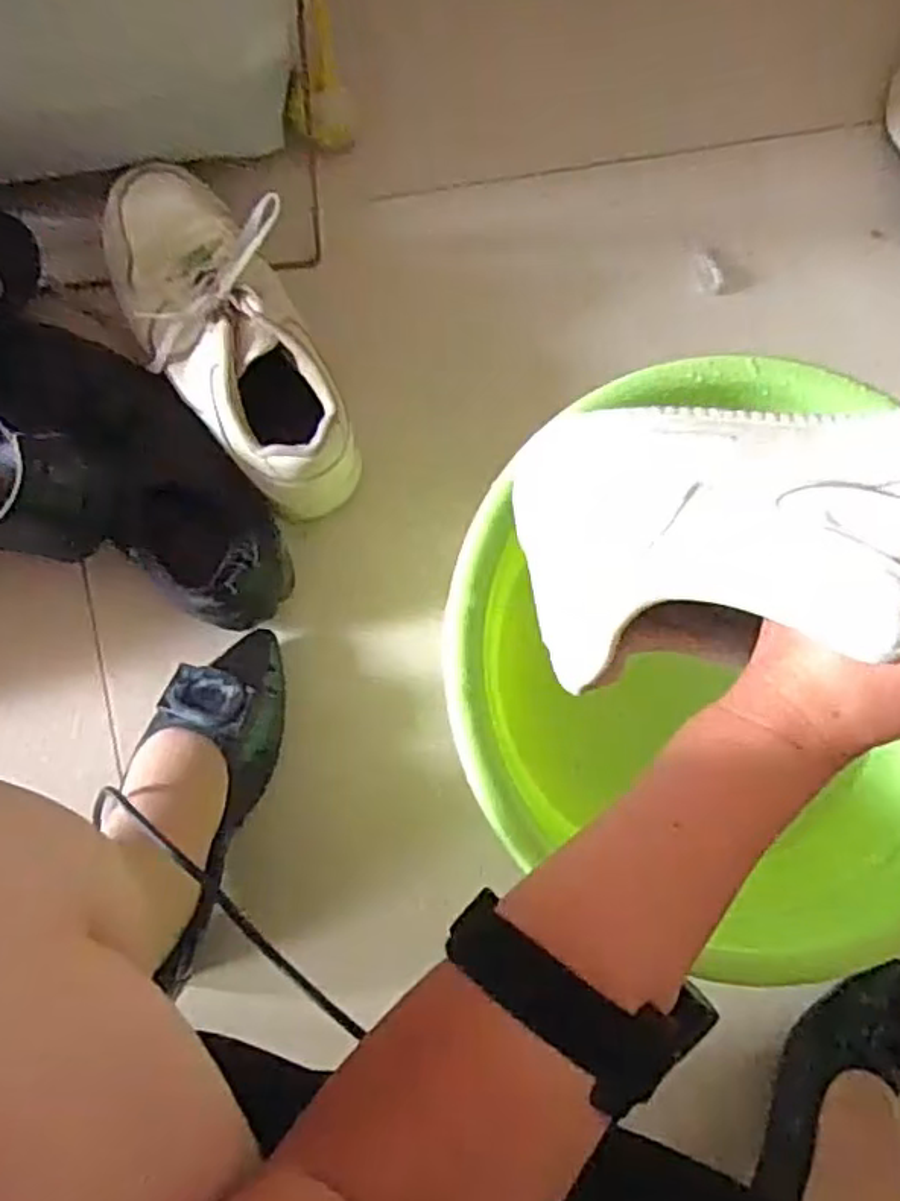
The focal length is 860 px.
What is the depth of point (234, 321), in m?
0.55
